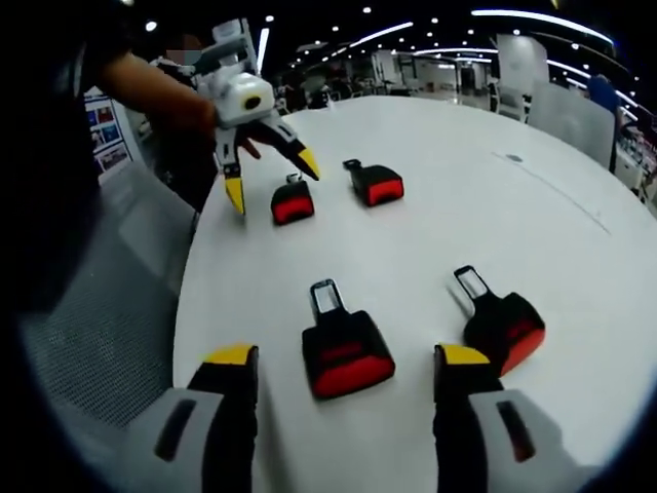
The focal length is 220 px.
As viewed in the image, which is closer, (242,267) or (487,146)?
(242,267)

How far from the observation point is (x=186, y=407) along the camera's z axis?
4.5 cm

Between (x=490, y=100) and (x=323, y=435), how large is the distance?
5706 millimetres

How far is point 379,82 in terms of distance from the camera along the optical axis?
174.85 inches

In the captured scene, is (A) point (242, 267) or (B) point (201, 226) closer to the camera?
(A) point (242, 267)

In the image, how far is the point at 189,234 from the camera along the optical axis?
1.048ft

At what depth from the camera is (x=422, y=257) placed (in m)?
0.183

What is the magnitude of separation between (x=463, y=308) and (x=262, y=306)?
16.7 centimetres

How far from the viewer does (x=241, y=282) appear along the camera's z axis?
0.675 ft

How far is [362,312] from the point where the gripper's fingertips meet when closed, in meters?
0.027

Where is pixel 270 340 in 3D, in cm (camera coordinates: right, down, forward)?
(-5.2, 7.0, 15.4)

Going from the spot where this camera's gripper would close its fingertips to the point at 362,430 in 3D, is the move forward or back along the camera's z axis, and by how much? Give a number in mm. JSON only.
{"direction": "back", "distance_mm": 30}

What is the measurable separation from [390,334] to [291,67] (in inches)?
256.91

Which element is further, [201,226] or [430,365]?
[201,226]

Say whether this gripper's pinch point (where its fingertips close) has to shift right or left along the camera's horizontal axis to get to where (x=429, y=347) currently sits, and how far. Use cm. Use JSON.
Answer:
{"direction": "right", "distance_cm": 5.8}

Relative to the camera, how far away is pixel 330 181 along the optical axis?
0.328 metres

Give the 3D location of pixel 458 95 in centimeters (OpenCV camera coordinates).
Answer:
(315.5, -405.6, 386.0)

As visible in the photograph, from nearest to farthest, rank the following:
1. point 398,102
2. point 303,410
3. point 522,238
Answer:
point 303,410 → point 522,238 → point 398,102

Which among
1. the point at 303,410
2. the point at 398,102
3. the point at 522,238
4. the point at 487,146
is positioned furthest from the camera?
the point at 398,102

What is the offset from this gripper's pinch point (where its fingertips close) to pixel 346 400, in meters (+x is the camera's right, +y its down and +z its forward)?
(0.002, 0.032, -0.013)

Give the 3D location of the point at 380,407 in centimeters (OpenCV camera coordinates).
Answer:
(2.6, 9.5, 10.5)

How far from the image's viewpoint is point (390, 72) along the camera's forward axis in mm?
4224

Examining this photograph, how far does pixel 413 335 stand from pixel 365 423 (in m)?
0.068

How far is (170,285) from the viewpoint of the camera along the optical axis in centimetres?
22.4

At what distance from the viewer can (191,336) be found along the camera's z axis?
0.545 ft

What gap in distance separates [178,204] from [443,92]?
6.528 meters

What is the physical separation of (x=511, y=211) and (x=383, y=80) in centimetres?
626.2
